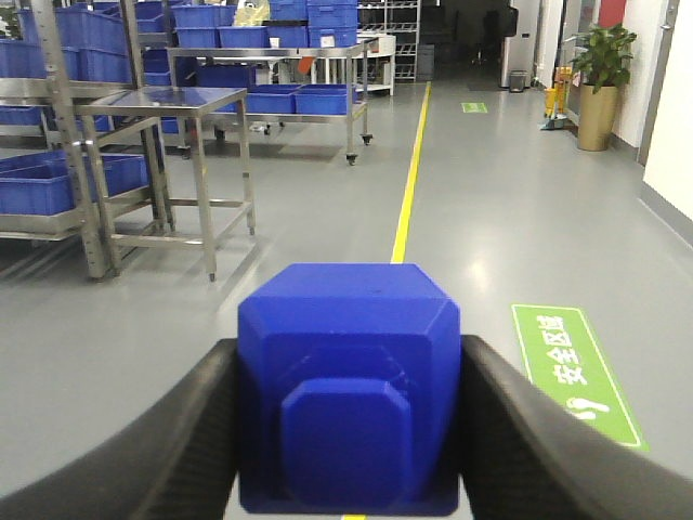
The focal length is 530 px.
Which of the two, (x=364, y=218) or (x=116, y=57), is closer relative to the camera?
(x=116, y=57)

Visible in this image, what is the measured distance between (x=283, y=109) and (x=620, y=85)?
2732 millimetres

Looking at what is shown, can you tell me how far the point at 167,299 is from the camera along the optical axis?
226.9 centimetres

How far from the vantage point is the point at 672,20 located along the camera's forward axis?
364.2 cm

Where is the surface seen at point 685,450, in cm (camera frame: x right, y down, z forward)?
(92.0, 56.4, 146.0)

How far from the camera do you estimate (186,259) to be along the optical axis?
264.7cm

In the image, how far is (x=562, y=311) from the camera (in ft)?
7.05

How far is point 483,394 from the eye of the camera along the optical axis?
0.10 meters

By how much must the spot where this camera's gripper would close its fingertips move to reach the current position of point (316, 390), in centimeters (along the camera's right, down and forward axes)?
(-0.5, -0.4, -2.6)

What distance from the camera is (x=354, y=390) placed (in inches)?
3.67

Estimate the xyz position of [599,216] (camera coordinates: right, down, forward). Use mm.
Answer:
(1470, -154, 3132)

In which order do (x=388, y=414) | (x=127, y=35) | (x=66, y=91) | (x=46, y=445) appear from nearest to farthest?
(x=388, y=414) → (x=46, y=445) → (x=66, y=91) → (x=127, y=35)

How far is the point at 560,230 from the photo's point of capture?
2.95 m

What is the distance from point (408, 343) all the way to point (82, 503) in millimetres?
56

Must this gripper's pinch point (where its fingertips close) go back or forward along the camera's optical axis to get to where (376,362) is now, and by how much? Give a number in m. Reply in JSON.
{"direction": "back", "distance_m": 0.023}

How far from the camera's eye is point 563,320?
6.852 ft

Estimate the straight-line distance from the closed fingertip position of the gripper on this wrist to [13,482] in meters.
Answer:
1.63

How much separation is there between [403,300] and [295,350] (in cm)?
2.5

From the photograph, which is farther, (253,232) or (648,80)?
(648,80)

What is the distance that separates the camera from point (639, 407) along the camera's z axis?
162.1cm

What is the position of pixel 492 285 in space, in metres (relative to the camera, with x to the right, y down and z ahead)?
(0.641, 0.189, 2.360)

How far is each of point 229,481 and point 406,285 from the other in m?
0.05

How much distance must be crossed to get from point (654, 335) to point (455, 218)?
1339 mm

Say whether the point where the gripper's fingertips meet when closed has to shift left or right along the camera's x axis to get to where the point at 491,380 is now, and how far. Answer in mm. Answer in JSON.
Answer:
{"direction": "right", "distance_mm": 26}

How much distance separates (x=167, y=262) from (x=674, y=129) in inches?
110.17

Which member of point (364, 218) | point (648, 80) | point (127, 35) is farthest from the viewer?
point (648, 80)

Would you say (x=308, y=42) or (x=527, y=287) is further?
(x=308, y=42)
